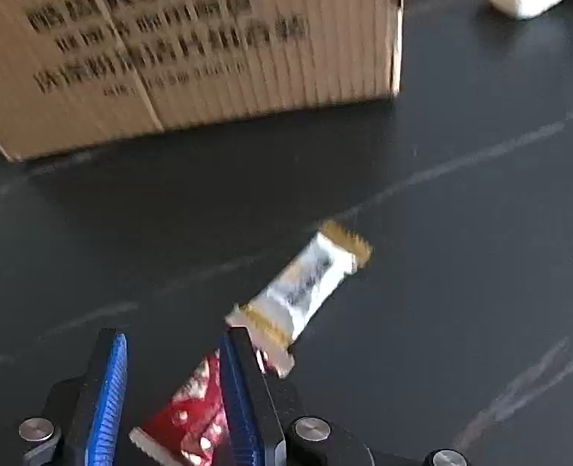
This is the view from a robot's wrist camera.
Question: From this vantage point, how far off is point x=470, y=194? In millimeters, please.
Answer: 211 millimeters or so.

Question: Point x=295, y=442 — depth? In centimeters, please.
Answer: Its depth is about 8 centimeters.

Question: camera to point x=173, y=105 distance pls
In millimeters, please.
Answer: Approximately 227 millimeters.

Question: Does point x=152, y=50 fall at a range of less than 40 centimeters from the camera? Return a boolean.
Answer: True

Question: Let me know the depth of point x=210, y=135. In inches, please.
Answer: Around 10 inches.

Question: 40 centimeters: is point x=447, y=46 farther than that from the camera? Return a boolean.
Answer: False

